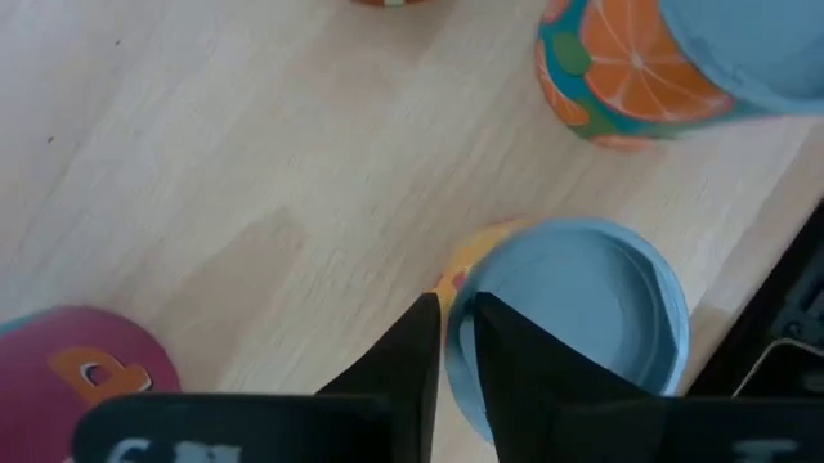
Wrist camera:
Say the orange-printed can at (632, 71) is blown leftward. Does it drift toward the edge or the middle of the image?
the middle
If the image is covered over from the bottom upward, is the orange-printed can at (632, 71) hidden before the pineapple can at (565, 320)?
no
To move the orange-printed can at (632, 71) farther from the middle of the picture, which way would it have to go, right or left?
right
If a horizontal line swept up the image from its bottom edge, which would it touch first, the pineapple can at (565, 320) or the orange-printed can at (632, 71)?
the pineapple can
